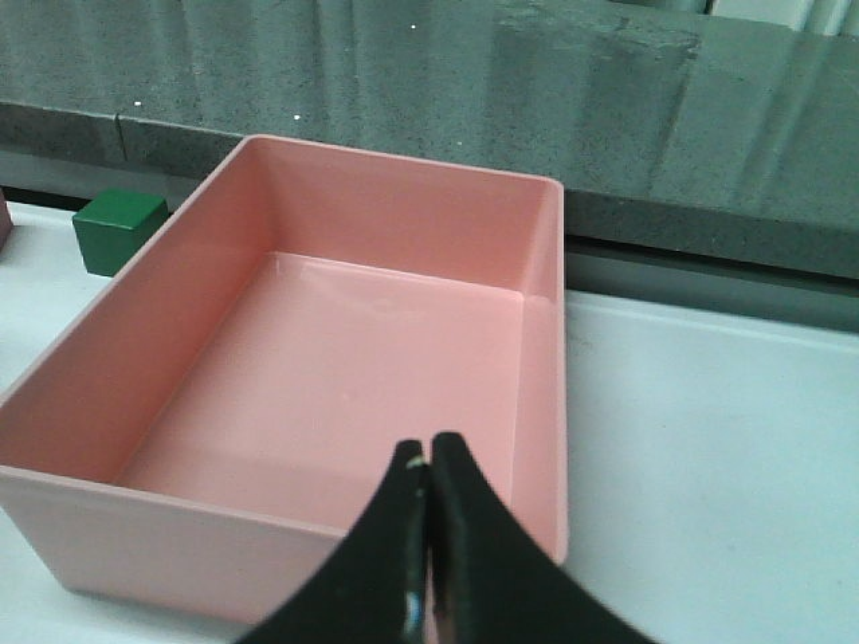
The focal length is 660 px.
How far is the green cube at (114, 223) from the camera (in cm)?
49.9
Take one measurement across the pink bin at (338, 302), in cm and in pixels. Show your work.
Actual size ≈ 25.2 cm
Edges: (22, 379), (563, 379)
Size in the image = 563 - 22 = 541 px
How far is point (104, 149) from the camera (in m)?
0.55
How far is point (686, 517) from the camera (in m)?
0.38
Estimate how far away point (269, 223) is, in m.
0.54
